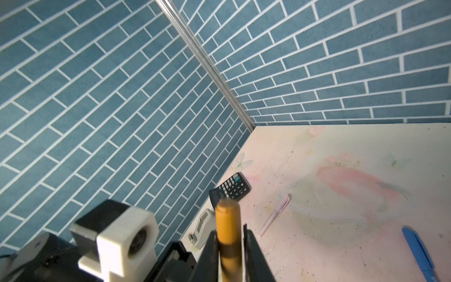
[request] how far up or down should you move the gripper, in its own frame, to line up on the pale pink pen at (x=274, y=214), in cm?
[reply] down by 27.6 cm
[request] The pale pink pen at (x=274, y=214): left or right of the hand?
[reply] right
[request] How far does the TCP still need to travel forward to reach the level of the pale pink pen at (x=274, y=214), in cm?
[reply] ~26.2 cm
